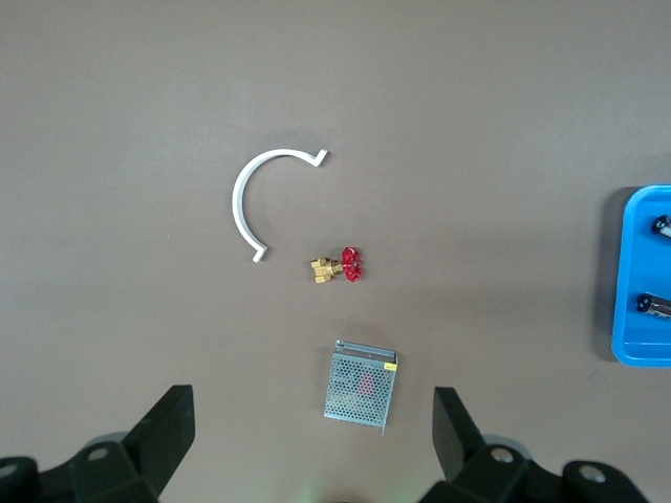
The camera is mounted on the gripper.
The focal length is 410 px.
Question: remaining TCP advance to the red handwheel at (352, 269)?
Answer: Still 0.433 m.

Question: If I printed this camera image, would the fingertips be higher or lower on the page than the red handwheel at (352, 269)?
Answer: In the camera image, the fingertips appear lower than the red handwheel at (352, 269).

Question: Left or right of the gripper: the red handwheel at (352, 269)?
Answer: That's right.

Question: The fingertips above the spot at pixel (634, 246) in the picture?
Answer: No.

